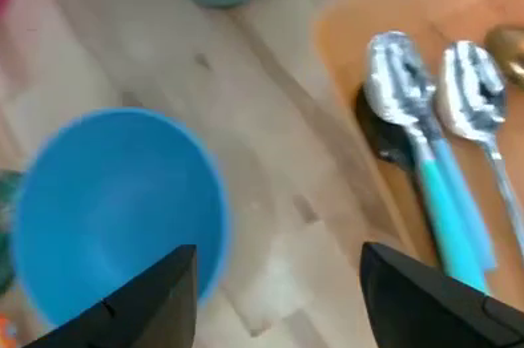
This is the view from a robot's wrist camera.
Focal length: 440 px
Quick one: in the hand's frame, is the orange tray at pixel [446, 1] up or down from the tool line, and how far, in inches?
up: 2.9
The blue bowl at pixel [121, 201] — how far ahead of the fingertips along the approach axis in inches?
8.4
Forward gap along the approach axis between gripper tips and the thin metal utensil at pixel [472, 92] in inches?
6.9
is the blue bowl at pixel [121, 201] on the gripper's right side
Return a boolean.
False
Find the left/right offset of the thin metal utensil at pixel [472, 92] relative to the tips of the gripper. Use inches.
right: 5.0
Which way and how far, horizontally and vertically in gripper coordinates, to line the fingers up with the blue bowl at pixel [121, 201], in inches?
left: 4.2, then down: 2.6
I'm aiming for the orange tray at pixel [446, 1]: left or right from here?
right
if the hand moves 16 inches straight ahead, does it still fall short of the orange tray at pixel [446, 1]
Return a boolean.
False
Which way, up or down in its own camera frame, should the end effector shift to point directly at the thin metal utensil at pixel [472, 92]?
up
